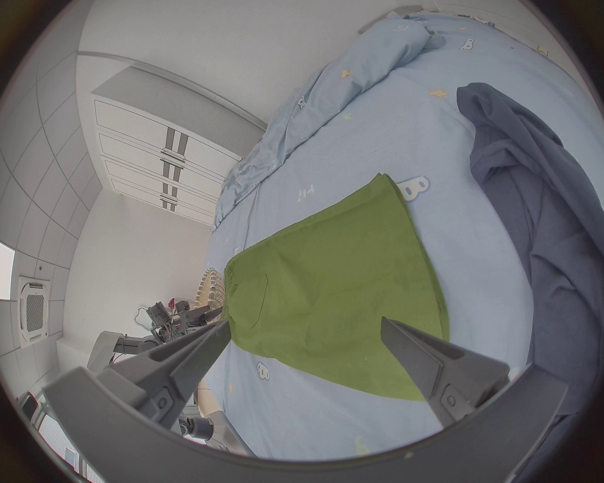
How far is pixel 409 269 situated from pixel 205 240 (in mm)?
2975

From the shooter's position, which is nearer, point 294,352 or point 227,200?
point 294,352

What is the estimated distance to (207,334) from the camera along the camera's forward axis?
0.071 meters

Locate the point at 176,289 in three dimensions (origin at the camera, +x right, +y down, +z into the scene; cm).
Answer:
(-236.4, 88.9, 254.4)

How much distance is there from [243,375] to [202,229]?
8.740ft

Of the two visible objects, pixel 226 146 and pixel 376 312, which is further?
pixel 226 146

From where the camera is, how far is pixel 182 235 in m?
2.330

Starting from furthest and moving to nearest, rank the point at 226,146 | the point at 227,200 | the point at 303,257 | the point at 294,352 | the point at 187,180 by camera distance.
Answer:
1. the point at 187,180
2. the point at 226,146
3. the point at 227,200
4. the point at 303,257
5. the point at 294,352

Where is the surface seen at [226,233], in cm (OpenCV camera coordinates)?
(-41.1, -4.8, 84.9)

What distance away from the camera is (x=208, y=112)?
103.8 centimetres

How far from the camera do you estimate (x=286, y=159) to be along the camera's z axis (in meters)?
0.527

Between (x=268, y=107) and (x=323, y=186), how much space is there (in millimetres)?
1461

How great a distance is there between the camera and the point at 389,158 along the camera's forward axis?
0.220 m

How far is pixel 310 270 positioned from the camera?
26.8 centimetres

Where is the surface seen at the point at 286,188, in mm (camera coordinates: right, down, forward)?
(-43, -154, 454)

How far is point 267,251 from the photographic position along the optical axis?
1.176 ft

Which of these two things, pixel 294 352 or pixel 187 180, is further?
pixel 187 180

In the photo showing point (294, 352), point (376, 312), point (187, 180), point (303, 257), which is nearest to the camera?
point (376, 312)

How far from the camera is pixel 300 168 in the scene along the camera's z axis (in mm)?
430

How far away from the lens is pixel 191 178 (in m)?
1.387

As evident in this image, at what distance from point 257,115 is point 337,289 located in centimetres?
172.0

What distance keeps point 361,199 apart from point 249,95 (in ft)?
5.206

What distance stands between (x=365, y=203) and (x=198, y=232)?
2871 millimetres
